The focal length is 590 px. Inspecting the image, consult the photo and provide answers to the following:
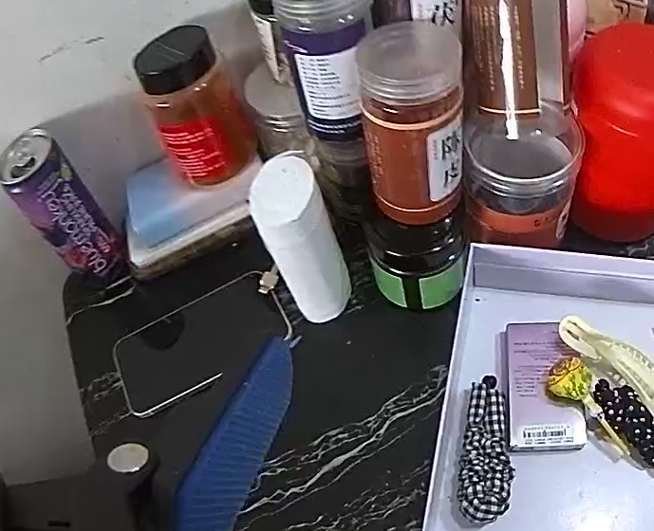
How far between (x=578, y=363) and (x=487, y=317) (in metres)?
0.085

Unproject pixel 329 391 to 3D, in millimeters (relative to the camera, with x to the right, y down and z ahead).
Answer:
(0, 89, 409)

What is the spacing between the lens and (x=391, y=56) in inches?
11.59

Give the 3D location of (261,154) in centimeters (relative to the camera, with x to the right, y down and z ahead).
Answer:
(-5.5, -8.8, 46.6)

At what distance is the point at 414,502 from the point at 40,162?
345mm

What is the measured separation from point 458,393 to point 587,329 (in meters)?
0.096

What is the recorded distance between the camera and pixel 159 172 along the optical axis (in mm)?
466

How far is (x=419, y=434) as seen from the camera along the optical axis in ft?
1.246

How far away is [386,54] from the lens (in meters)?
0.295

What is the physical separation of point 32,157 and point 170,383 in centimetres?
19.4

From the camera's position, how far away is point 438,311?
424 millimetres

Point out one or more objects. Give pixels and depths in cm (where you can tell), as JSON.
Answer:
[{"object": "purple can", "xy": [62, 213], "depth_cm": 41.8}, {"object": "white bottle", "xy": [298, 231], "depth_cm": 34.3}, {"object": "phone", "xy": [188, 355], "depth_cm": 44.2}, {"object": "purple card", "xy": [540, 383], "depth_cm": 35.8}, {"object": "checked hair tie", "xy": [483, 450]}, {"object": "red canister", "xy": [640, 129], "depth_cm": 31.6}]

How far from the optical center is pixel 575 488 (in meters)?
0.332

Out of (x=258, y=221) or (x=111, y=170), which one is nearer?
(x=258, y=221)

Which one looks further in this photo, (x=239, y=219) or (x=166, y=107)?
(x=239, y=219)

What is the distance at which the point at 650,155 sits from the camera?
0.330 m

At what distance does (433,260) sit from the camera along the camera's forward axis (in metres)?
0.371

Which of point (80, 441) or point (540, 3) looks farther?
point (80, 441)
